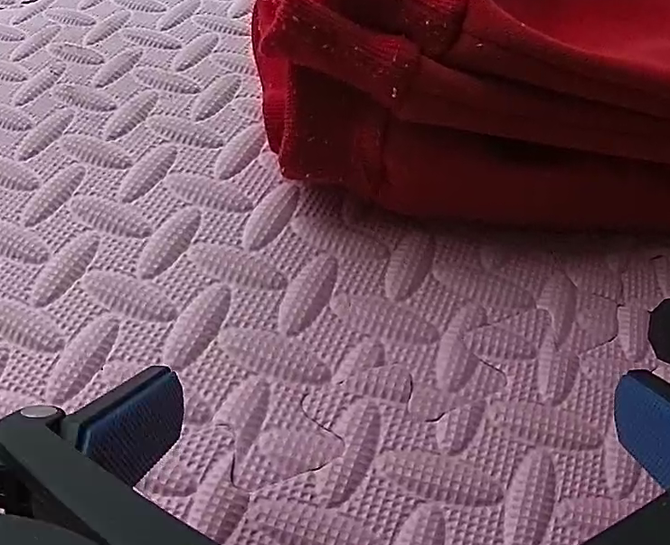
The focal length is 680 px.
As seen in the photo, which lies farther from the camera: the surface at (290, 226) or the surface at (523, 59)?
surface at (290, 226)
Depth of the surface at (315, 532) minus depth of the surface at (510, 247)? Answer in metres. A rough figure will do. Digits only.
-0.07
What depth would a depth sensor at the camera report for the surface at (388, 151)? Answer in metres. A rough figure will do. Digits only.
0.22
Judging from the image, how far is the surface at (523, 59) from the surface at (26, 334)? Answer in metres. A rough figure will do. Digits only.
0.18
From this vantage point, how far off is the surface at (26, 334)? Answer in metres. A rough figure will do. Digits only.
0.20
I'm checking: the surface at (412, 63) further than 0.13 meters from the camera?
Yes.
